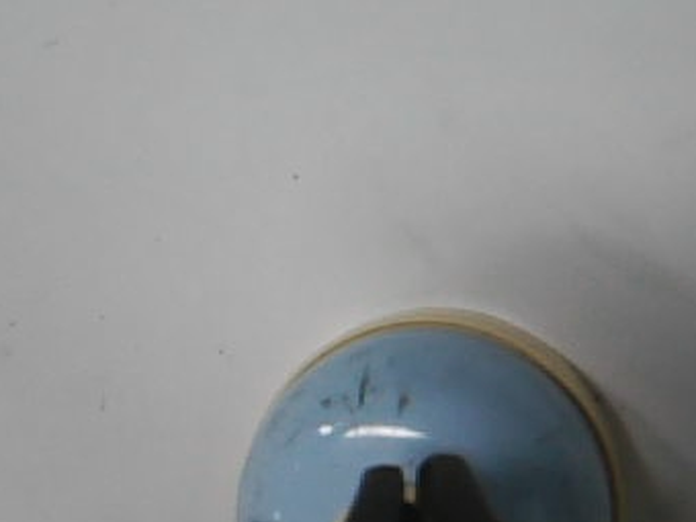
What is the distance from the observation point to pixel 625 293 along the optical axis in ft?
0.559

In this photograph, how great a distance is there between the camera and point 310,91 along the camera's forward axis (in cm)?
18.3

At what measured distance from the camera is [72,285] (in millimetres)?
192

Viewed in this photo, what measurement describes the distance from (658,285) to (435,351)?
44 millimetres

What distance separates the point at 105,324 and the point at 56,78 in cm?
4.7

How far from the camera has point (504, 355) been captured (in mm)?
155

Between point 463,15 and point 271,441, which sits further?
point 463,15

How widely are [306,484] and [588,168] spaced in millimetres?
73

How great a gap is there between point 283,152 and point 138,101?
2.9 cm

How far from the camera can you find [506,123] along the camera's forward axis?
0.574 feet

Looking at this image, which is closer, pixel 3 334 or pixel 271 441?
pixel 271 441

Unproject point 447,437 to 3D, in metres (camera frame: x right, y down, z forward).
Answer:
(0.014, 0.025, 0.143)

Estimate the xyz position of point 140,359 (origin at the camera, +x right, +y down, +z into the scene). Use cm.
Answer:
(-3.8, 1.8, 18.9)

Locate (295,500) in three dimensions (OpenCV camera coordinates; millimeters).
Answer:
(-7, 34, 146)

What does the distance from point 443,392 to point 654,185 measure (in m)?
0.055

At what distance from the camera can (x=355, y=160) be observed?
0.181 meters

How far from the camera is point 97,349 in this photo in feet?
0.627

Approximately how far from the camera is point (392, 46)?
0.180m

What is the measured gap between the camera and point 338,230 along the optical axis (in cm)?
18.1

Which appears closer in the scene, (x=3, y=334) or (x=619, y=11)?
(x=619, y=11)

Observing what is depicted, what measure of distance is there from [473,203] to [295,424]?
2.07 inches
